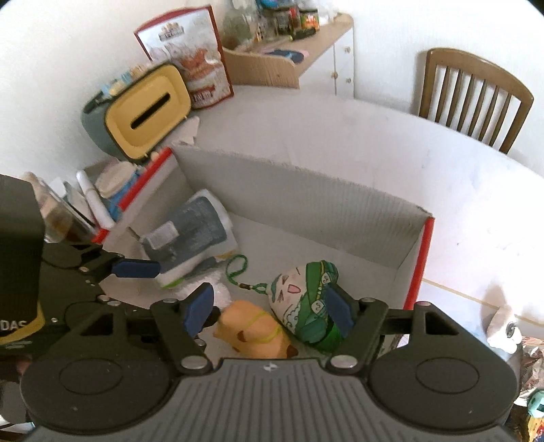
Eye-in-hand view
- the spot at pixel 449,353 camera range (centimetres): 5.0
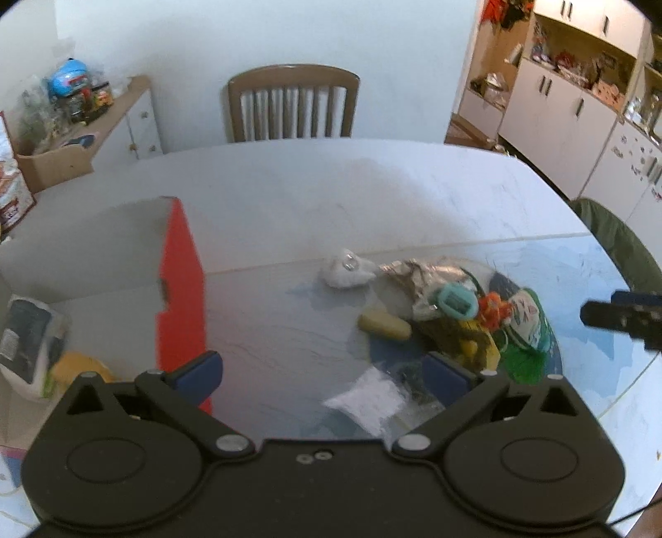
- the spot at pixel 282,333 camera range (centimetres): 28.4
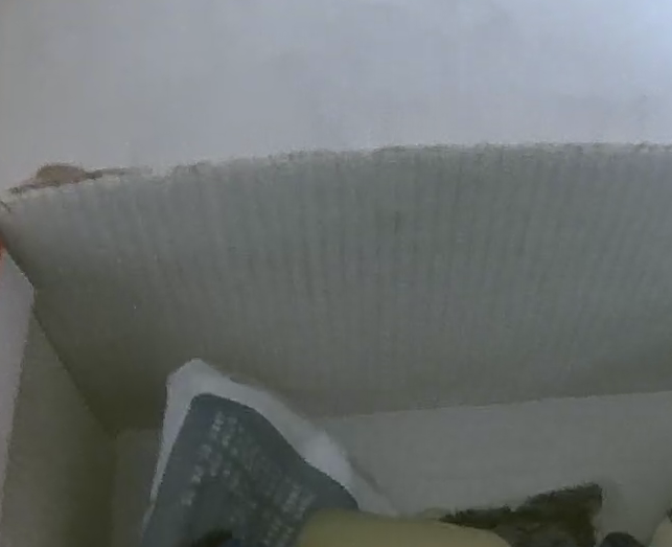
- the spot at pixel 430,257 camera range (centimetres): 17.9
